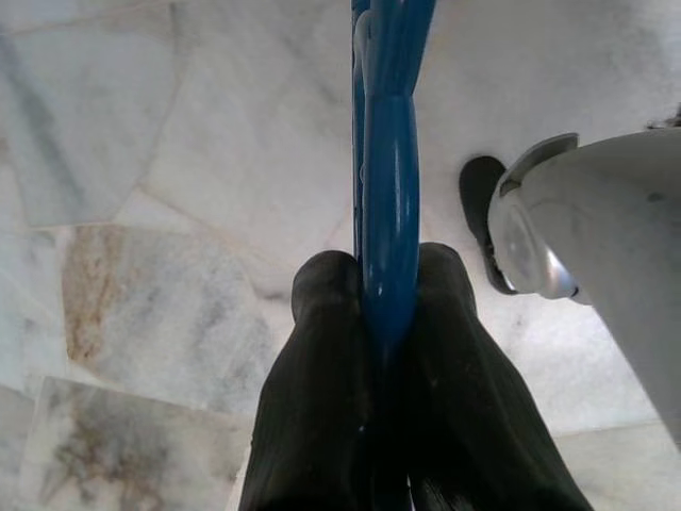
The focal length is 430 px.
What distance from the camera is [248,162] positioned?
635 millimetres

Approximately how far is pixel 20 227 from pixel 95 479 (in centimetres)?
51.3

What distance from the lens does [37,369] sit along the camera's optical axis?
0.813 meters

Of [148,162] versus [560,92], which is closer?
[560,92]

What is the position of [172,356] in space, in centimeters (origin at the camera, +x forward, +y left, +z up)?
(74.3, 29.5, -16.7)

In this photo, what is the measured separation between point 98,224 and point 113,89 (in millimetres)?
220

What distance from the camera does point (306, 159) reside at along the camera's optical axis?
61.8 centimetres

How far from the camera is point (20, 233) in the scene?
751 mm

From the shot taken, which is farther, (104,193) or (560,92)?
(104,193)

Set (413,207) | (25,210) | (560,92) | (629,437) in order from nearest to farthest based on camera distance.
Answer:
(413,207)
(560,92)
(629,437)
(25,210)

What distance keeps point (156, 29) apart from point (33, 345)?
620mm

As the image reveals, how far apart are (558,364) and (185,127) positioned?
26.10 inches

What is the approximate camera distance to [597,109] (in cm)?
54.5

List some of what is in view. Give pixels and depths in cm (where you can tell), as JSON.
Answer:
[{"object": "blue plastic hanger", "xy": [389, 161]}, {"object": "pale marble floor", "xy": [161, 161], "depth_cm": 66.2}]

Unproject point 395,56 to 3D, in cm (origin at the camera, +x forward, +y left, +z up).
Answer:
(6.2, -0.8, 3.0)

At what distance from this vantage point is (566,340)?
2.032 ft

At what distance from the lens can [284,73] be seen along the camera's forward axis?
0.594 metres

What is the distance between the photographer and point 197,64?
2.013 ft
